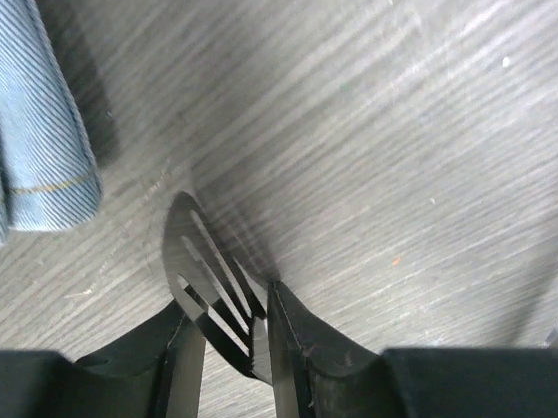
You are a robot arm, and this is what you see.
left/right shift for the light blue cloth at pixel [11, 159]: left: 0.05 meters
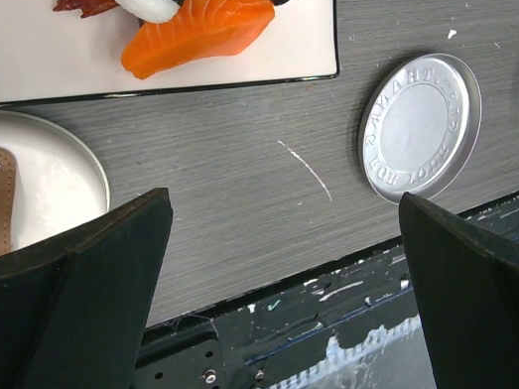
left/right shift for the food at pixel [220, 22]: left: 0.03 meters
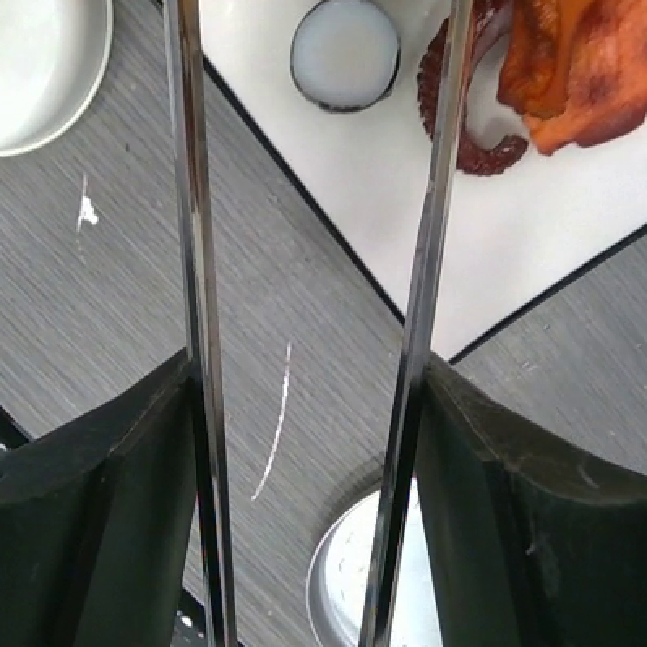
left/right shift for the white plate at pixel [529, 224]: right: 0.07 meters
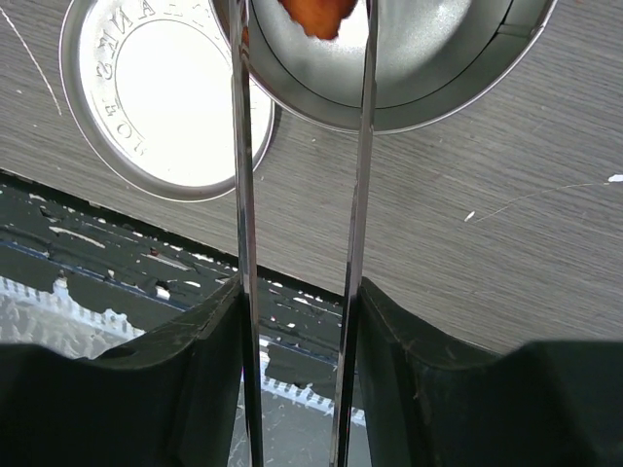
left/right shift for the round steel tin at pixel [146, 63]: left: 0.10 meters
